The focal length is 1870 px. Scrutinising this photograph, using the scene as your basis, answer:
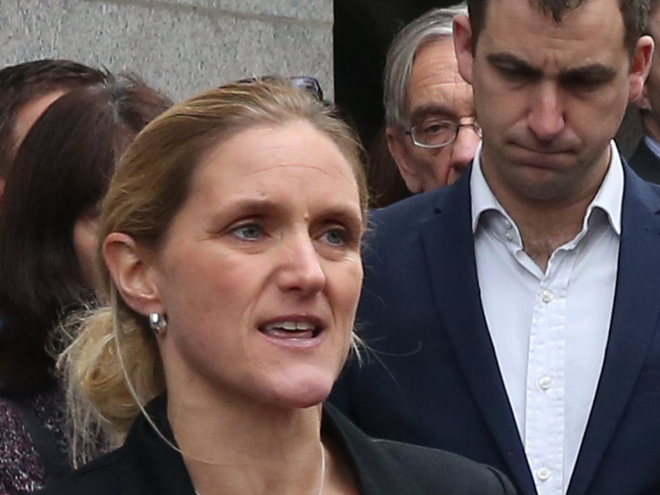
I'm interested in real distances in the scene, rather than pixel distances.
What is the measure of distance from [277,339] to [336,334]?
90 millimetres

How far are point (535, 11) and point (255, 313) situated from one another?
105 cm

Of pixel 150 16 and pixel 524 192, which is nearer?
pixel 524 192

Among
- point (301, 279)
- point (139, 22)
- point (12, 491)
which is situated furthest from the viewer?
point (139, 22)

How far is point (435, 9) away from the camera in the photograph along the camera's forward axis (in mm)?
4997

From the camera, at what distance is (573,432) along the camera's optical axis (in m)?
3.32

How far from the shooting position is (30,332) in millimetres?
3638

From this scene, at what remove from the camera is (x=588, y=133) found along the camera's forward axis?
11.0ft

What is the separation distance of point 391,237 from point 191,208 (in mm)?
953

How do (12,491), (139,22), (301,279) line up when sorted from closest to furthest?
(301,279) → (12,491) → (139,22)

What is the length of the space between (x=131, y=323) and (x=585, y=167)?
967mm

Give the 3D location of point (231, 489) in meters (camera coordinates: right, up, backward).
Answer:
(-0.14, -0.34, -2.61)

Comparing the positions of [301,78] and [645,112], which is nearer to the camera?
[301,78]

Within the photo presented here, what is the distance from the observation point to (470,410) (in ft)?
11.0

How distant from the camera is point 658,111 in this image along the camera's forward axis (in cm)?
584

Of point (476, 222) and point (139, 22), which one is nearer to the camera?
point (476, 222)

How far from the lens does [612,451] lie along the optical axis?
3.27 meters

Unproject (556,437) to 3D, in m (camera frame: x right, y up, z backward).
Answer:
(0.40, -0.34, -3.33)

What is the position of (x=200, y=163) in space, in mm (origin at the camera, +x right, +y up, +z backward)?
(-187, 121, -2705)

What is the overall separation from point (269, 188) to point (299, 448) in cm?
37

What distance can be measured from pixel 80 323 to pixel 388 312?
57cm

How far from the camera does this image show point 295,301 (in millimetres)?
2580

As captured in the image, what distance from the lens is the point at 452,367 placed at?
338cm
